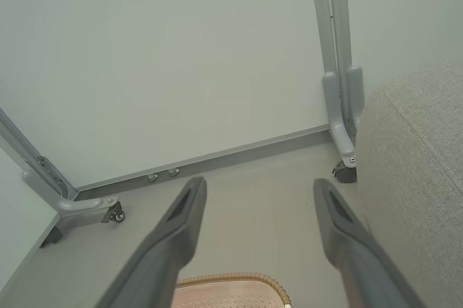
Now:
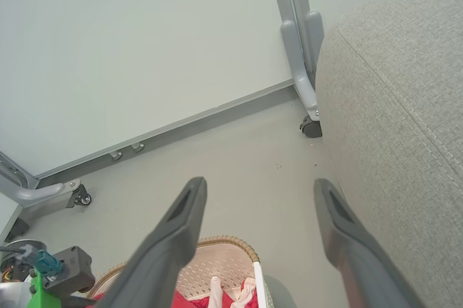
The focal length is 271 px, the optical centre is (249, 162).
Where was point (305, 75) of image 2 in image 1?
[341, 122]
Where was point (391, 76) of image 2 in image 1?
[438, 147]
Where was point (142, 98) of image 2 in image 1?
[185, 129]
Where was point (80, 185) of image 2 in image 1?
[117, 202]
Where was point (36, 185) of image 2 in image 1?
[75, 197]
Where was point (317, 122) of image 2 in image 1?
[351, 169]
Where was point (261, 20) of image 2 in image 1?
[305, 69]
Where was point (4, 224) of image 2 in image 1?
[41, 231]
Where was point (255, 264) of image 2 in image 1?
[287, 307]
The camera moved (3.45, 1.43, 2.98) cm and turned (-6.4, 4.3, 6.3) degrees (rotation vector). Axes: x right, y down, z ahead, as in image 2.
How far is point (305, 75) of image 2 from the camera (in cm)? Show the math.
In image 1: (341, 122)
Lens distortion: small
With the camera's turn undone = (341, 122) rotated by (6.4, -4.3, -6.3) degrees = (314, 83)
Shift in x = 314 − 305 = 9 px, too small to triangulate
Depth by eye ≈ 74.9 cm
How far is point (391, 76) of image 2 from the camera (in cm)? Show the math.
In image 1: (438, 147)
Lens distortion: small
With the camera's turn undone = (438, 147) rotated by (6.4, -4.3, -6.3) degrees = (408, 99)
Shift in y = 99 − 76 = 23 px
Pixels from centre = 99 − 162 = -63 px
Depth = (focal length × move down − pixels from centre × move ahead) ÷ shift = (271 × 1.43 − (-63) × 2.98) ÷ 23 = (387.53 − (-187.74)) ÷ 23 = 575.27 ÷ 23 = 25.0 cm
